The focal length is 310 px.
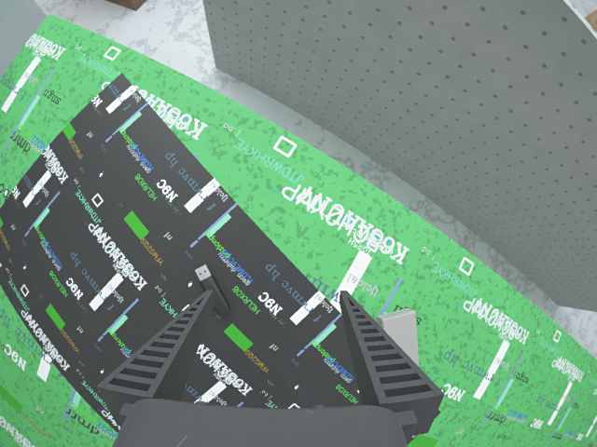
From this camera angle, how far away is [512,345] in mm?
329

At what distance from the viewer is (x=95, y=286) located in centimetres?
26.9

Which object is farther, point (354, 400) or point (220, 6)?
point (220, 6)

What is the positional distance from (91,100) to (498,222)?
1091mm

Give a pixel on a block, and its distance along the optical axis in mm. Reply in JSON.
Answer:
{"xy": [402, 331], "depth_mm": 288}

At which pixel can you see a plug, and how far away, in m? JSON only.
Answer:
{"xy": [213, 285], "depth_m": 0.277}

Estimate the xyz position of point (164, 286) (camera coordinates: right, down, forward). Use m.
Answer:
(-0.132, 0.062, 0.280)

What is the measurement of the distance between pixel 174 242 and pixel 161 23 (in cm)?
115.0

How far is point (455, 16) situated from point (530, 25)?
0.400 ft

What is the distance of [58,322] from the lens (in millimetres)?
258

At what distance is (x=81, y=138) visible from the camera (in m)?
0.28

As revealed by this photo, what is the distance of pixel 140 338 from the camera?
27.2cm

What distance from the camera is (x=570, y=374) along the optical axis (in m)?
0.35

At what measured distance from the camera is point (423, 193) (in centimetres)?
104.5

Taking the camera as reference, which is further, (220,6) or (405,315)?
(220,6)

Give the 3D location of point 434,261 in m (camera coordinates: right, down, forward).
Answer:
(0.151, 0.042, 0.319)

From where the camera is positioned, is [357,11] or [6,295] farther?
[357,11]

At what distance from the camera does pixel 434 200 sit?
104.3cm

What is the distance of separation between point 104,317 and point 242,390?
0.537ft
